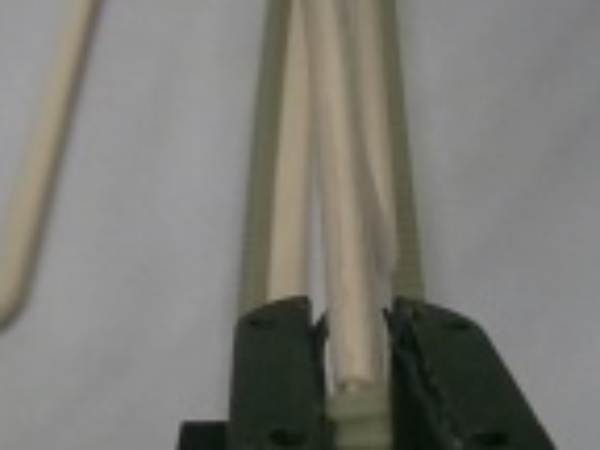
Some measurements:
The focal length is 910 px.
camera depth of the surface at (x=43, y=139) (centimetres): 19.6
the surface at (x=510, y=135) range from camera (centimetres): 20.2
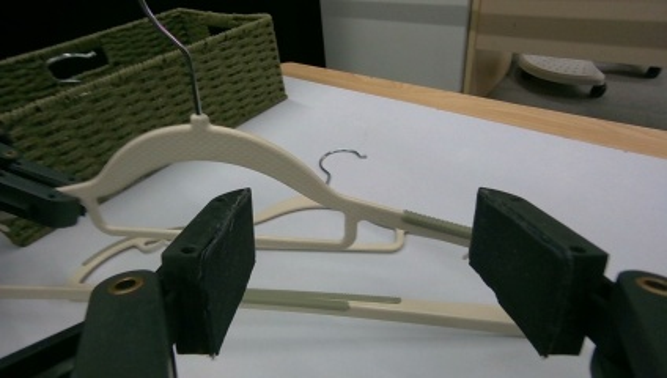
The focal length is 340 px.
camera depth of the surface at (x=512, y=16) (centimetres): 123.1
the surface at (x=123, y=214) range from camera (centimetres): 35.7
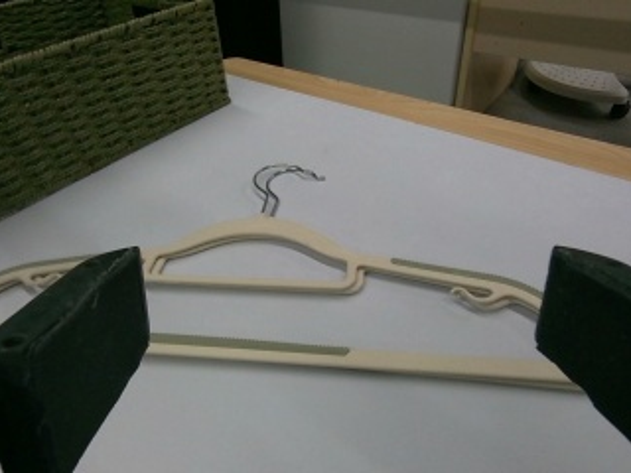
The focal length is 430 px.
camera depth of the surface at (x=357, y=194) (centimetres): 36.7
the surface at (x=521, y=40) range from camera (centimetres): 129.1
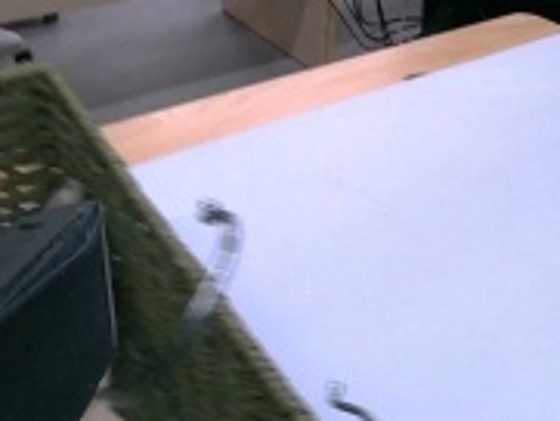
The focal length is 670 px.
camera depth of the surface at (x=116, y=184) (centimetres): 27.9
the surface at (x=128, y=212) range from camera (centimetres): 27.0
